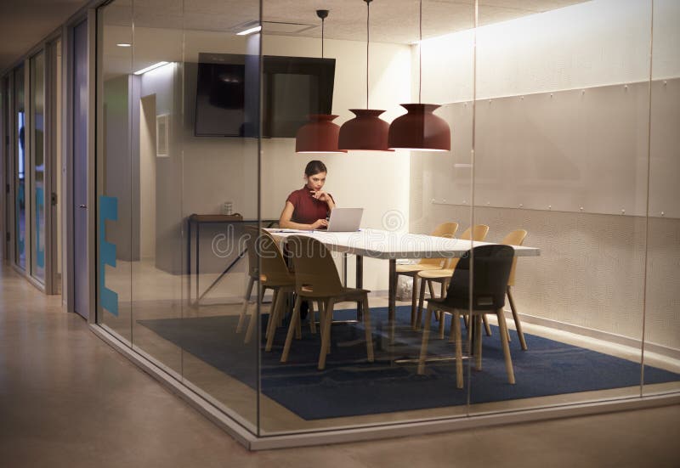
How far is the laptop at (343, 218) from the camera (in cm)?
451.2
